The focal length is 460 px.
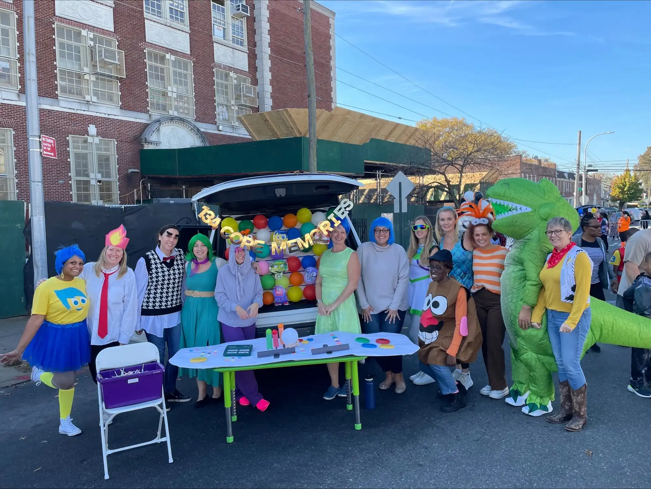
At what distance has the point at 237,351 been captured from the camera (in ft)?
12.8

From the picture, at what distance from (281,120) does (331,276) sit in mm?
12749

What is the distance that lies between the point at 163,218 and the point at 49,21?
9048 mm

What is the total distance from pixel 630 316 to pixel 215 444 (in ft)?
12.6

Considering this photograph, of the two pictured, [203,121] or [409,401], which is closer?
[409,401]

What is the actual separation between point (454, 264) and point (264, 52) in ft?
66.1

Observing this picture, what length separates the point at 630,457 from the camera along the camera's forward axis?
3.36m

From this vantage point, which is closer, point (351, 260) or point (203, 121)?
point (351, 260)

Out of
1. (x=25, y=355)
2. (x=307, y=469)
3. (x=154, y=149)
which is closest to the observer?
(x=307, y=469)

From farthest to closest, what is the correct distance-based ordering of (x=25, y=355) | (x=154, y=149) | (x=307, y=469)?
(x=154, y=149)
(x=25, y=355)
(x=307, y=469)

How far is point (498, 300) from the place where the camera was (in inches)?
173

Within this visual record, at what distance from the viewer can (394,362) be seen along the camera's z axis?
4.73 meters

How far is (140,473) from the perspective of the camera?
3.39 meters

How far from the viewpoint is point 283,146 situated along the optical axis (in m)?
14.8

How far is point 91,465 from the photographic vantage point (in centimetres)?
354

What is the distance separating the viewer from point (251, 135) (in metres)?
17.7

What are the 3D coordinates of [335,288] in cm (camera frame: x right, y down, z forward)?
(10, 44, 459)

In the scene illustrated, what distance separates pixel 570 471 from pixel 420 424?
121 cm

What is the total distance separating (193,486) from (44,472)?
49.1 inches

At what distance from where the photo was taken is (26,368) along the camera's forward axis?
615 centimetres

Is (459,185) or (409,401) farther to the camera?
(459,185)

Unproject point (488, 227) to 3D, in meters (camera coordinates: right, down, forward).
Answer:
(1.58, -0.16, 4.43)

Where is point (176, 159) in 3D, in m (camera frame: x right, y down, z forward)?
(-5.45, -3.10, 16.64)
